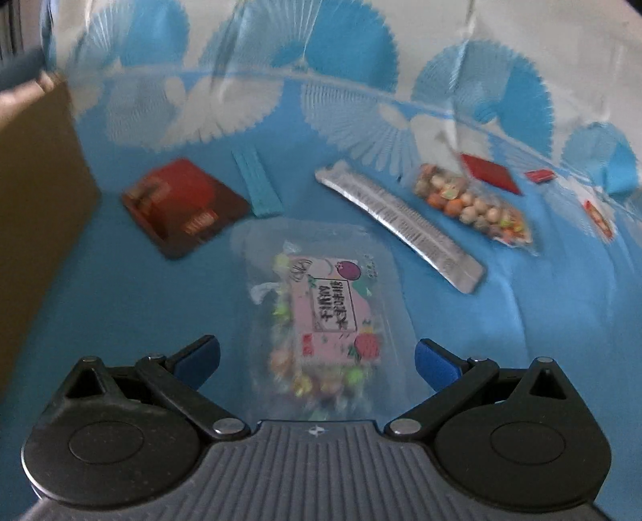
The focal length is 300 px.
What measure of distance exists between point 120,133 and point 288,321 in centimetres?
32.3

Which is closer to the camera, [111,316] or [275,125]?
[111,316]

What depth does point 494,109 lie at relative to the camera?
0.352 m

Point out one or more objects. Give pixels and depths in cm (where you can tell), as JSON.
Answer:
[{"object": "box wall", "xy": [36, 180]}, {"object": "pink label", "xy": [321, 308], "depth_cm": 18.1}]

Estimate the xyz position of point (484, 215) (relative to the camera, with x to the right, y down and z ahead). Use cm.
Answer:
(14.9, -4.8, 23.6)

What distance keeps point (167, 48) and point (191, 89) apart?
9.8cm

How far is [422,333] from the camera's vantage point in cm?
17.7

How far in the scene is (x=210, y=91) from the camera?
32.7 cm

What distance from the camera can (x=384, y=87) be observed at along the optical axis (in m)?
0.351

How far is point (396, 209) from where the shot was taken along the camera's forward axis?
23.7cm

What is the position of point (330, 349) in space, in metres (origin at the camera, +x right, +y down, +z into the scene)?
(0.007, 0.045, 0.165)

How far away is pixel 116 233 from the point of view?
200 millimetres

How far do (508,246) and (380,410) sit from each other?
191mm

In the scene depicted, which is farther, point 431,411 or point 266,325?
point 266,325

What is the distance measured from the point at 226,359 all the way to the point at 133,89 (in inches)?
16.31

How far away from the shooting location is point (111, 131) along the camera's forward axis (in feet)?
0.945

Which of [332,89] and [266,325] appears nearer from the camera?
[266,325]

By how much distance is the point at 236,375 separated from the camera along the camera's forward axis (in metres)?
0.150
